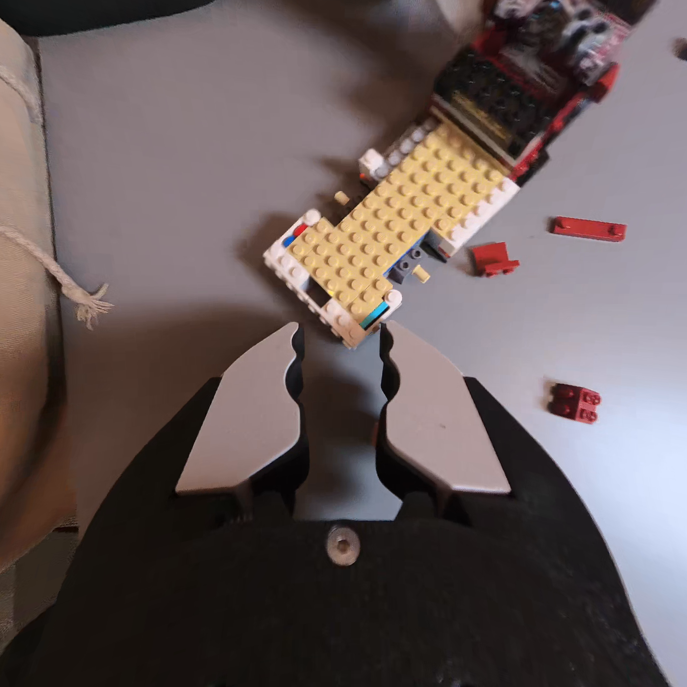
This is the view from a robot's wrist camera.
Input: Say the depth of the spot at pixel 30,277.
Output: The spot at pixel 30,277 sits about 15.1 cm away.
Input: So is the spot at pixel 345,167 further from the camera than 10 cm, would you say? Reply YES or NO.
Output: YES
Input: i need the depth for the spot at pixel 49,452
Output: Close to 17.1 cm.
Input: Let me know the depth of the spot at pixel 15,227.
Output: It's about 14.7 cm away.
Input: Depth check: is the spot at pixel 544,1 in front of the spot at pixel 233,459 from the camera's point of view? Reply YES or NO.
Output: NO
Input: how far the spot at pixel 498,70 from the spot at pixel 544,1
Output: I get 2.4 cm.
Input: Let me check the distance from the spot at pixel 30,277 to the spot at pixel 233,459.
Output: My estimate is 17.2 cm.
